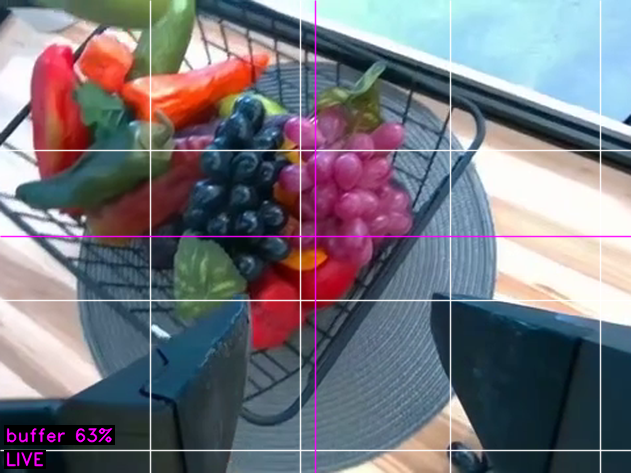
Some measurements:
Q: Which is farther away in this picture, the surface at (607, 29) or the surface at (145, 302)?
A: I think the surface at (607, 29).
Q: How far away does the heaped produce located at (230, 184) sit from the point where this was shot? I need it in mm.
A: 253 mm from the camera.
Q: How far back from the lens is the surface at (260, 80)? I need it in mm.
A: The depth is 434 mm.
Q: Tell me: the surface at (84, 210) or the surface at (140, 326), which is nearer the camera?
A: The surface at (140, 326), it seems.
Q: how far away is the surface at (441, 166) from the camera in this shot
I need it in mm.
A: Around 382 mm.
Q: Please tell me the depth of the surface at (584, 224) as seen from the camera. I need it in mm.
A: About 353 mm.
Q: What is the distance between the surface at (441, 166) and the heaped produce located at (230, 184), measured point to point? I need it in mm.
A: About 210 mm.
